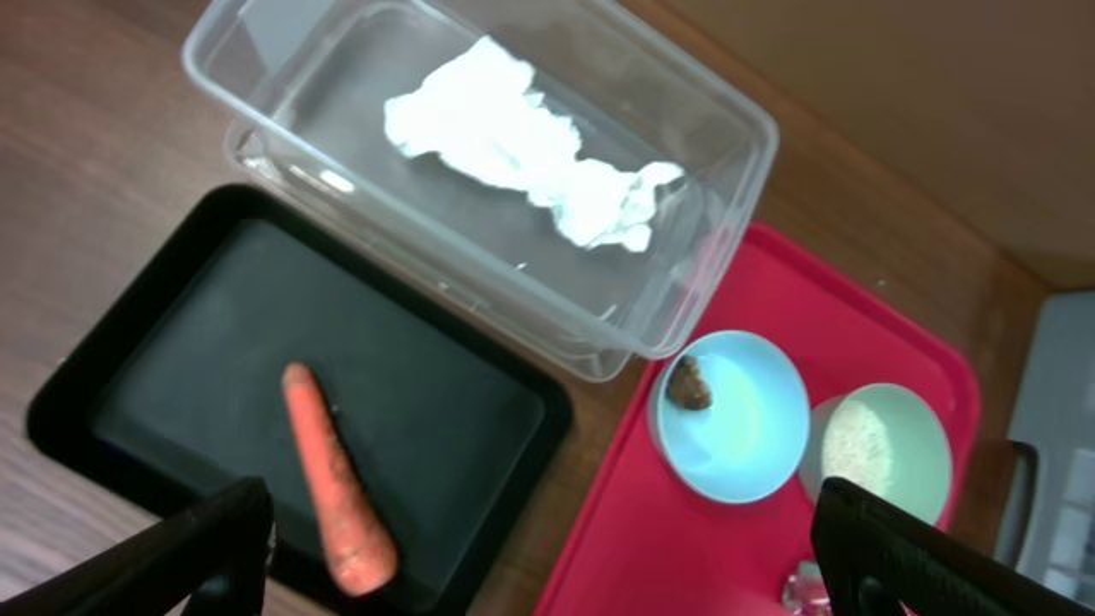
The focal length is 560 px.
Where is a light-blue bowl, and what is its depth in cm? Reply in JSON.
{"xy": [731, 445], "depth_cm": 43.3}
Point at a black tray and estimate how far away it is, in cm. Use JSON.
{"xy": [158, 411], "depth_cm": 34.4}
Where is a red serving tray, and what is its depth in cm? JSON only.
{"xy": [671, 553], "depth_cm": 41.3}
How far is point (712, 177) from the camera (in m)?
0.435
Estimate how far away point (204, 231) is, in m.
0.349
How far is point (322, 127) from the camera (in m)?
0.396
